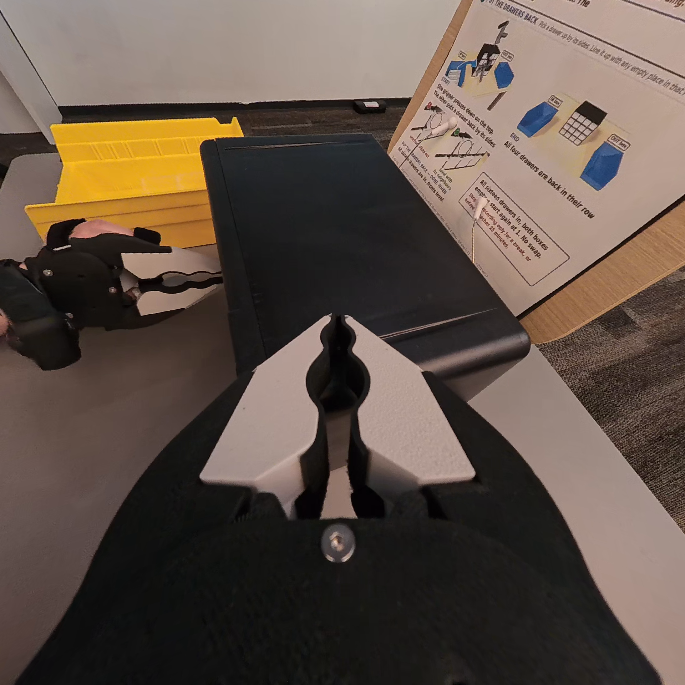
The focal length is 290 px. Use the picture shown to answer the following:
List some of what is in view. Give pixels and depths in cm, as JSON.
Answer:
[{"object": "printed board", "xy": [556, 122], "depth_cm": 23.2}, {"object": "grey matte table", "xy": [111, 426], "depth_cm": 31.8}, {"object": "glossy yellow bin", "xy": [126, 185], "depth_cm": 52.8}]

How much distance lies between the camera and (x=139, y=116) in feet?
7.062

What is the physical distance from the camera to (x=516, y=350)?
0.167 meters

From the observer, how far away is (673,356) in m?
1.395

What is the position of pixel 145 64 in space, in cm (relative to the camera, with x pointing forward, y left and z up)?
(200.9, 138.0, 194.2)

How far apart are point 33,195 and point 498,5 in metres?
0.732

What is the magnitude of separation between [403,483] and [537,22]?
37.7 cm

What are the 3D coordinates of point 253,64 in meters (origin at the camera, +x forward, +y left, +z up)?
(2.201, 0.684, 2.129)

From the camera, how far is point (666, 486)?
3.457 ft

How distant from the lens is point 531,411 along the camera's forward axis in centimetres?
37.7

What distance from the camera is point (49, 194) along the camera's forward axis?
0.512m

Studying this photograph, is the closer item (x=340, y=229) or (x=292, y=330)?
(x=292, y=330)

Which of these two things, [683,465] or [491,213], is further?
[683,465]

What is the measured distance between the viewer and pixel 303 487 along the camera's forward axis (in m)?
0.075

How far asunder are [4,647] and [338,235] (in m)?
0.407

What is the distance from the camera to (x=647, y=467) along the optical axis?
1085 mm

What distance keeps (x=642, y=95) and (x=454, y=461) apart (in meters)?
0.286

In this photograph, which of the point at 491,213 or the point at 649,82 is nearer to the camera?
the point at 649,82
